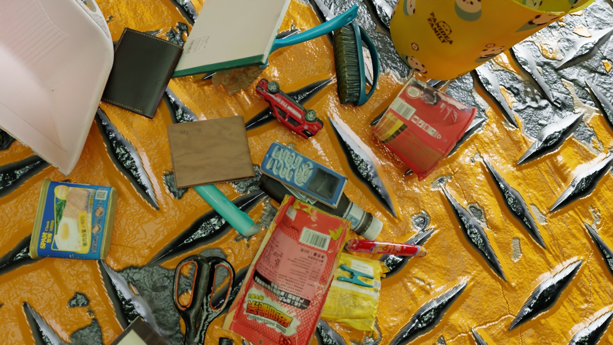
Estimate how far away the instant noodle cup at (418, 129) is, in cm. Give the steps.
Edges: (475, 107), (419, 181)
Physical span parallel to the image plane: about 14.3 cm
Span in the image = sqrt((475 - 419)^2 + (181 - 107)^2) = 93 px
Focal length: about 440 px
Depth = focal length * physical span / span in the image = 440 * 14.3 / 93 = 67.7 cm
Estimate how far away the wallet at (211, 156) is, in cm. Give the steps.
Edges: (170, 156), (249, 146)
Physical span parallel to the image plane: about 11.6 cm
Span in the image = sqrt((249 - 170)^2 + (156 - 146)^2) = 80 px
Depth = focal length * physical span / span in the image = 440 * 11.6 / 80 = 63.8 cm
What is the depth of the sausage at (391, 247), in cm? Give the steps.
Edges: (345, 244), (427, 251)
Physical span parallel to the image plane: about 12.4 cm
Span in the image = sqrt((427 - 345)^2 + (251 - 244)^2) = 82 px
Depth = focal length * physical span / span in the image = 440 * 12.4 / 82 = 66.5 cm
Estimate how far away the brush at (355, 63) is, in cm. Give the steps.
Edges: (352, 21), (360, 105)
Physical span parallel to the image plane: about 13.8 cm
Span in the image = sqrt((360 - 352)^2 + (105 - 21)^2) = 84 px
Depth = focal length * physical span / span in the image = 440 * 13.8 / 84 = 72.3 cm
